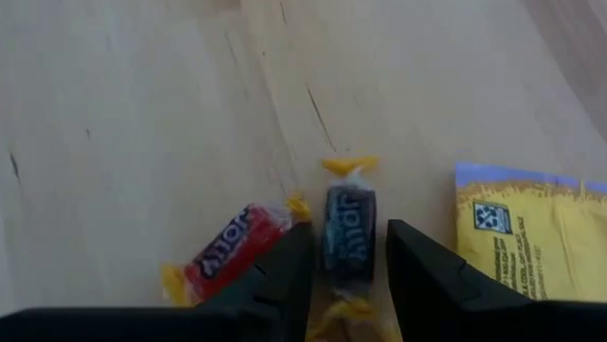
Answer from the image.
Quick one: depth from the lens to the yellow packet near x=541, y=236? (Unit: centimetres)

10.1 centimetres

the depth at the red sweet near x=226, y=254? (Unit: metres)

0.098 metres

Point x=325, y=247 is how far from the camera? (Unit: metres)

0.098 metres

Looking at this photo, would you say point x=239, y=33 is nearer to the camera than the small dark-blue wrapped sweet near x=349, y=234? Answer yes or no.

No

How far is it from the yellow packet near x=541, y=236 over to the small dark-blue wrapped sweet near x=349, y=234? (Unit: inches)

2.3 inches

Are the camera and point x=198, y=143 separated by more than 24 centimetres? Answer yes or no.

No

